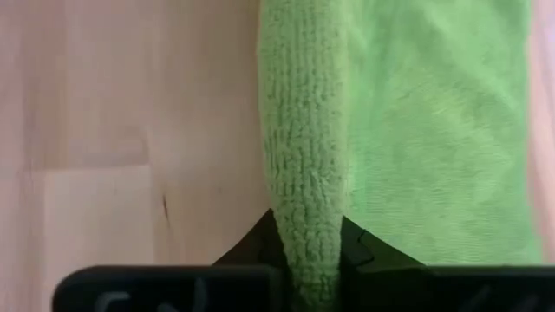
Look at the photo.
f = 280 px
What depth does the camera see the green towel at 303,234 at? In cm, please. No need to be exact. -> about 7 cm
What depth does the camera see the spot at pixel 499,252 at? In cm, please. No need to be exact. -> about 16 cm
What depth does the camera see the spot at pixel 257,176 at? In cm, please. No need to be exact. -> about 14 cm
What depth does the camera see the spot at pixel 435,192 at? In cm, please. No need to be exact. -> about 16 cm
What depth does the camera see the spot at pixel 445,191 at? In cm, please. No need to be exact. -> about 16 cm
